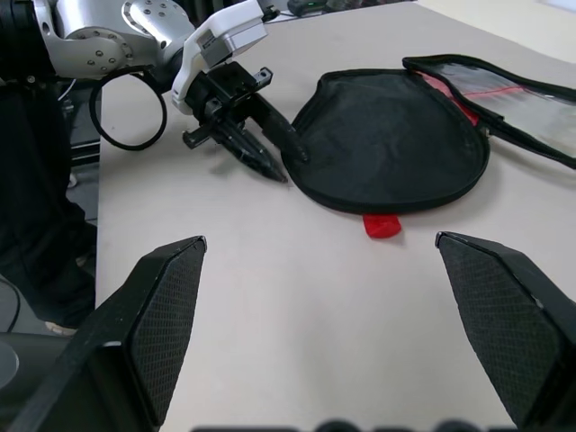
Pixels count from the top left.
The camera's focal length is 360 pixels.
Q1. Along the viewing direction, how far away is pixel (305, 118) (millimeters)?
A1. Approx. 368 mm

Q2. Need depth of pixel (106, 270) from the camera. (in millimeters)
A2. Approx. 267 mm

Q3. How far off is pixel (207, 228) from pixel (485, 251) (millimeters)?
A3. Approx. 233 mm

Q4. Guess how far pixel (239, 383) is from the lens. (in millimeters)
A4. Approx. 199 mm

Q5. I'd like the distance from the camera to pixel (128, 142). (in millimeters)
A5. Approx. 378 mm

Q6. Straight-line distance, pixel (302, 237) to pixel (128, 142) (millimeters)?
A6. Approx. 229 mm

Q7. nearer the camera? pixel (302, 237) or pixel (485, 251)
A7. Pixel (485, 251)

